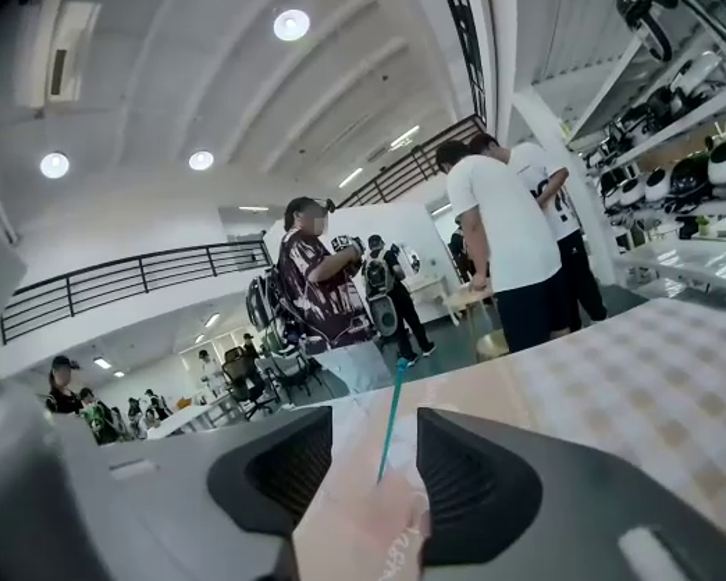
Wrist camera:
<question>What's the distance from my viewpoint to point x=199, y=200? (in meters) Round it.</question>
<answer>4.2</answer>
<question>In this image, which is closer: point x=426, y=196 or point x=370, y=220?</question>
<answer>point x=370, y=220</answer>
<question>How far from the camera would you say point x=256, y=366 is? (in meters) Round it.</question>
<answer>3.1</answer>
